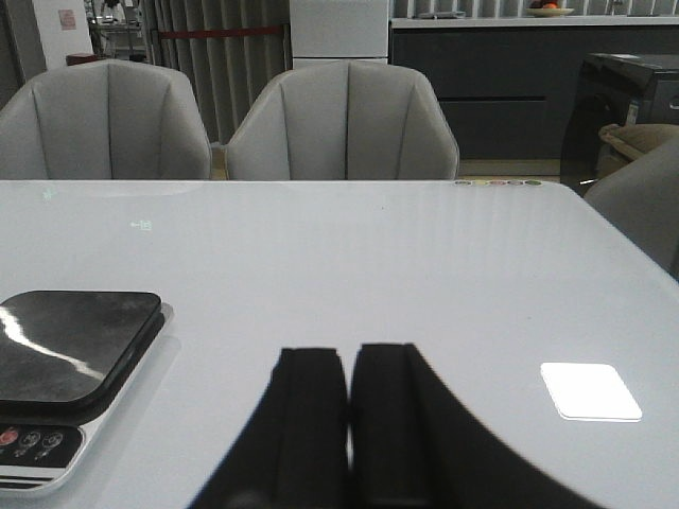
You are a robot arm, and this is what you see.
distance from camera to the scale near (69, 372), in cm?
36.0 centimetres
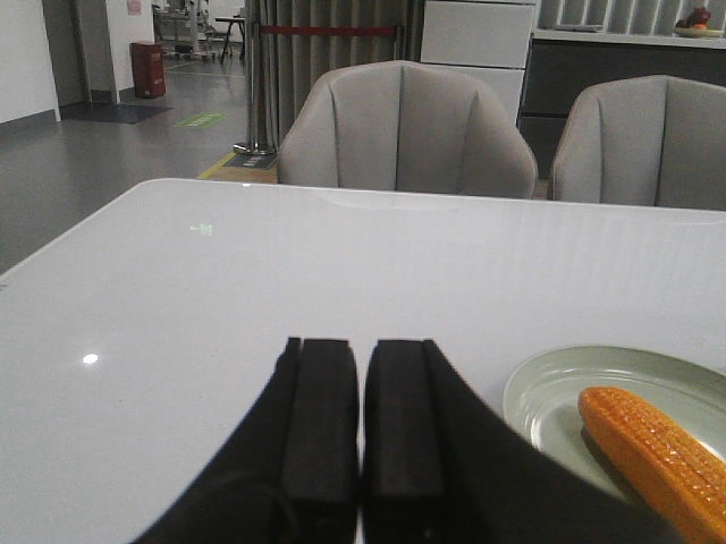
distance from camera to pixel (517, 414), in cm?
37.3 centimetres
